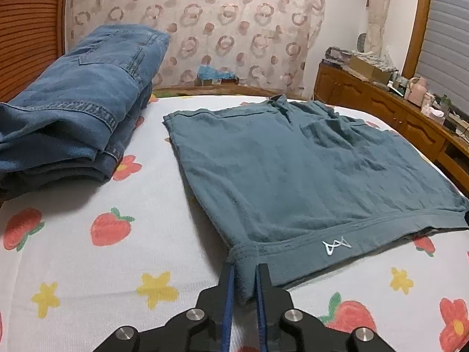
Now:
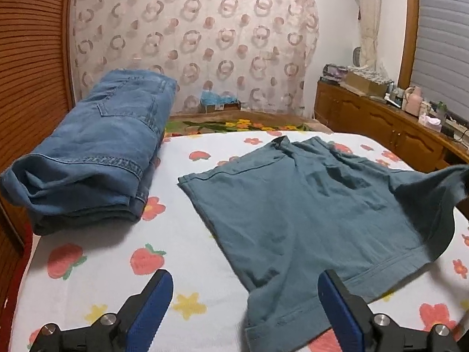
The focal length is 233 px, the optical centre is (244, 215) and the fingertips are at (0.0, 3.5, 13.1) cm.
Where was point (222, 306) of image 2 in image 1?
[197, 291]
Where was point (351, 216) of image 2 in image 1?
[348, 170]
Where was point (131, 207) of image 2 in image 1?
[99, 164]
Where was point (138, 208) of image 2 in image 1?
[108, 165]
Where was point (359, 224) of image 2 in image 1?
[358, 179]
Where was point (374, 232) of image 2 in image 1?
[374, 188]
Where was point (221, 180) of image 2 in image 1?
[205, 120]
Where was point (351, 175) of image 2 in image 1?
[351, 131]
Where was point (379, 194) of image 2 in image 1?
[380, 156]
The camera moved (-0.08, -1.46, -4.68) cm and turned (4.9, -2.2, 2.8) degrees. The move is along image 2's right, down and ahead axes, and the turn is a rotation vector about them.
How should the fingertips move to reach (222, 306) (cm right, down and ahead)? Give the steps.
Same point in image 1: (197, 291)
Lens distortion: too large to triangulate
Estimated depth: about 16.7 cm
Right of the camera: about -1.6 cm
Down from the camera: about 6.9 cm
From the fingertips = (right, down, depth) - fingertips = (-1.6, 6.9, 16.7) - (0.0, 3.5, 13.1) = (-1.6, 3.4, 3.6) cm
Between the fingers? no
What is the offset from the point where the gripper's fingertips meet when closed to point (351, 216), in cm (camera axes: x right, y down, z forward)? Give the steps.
Same point in image 1: (348, 170)
Lens distortion: too large to triangulate
Estimated depth: about 25.0 cm
Right of the camera: about 12.4 cm
Down from the camera: about 0.1 cm
From the fingertips = (right, down, depth) - fingertips = (12.4, 0.1, 25.0) - (0.0, 3.5, 13.1) = (12.4, -3.4, 11.9) cm
Between the fingers? no
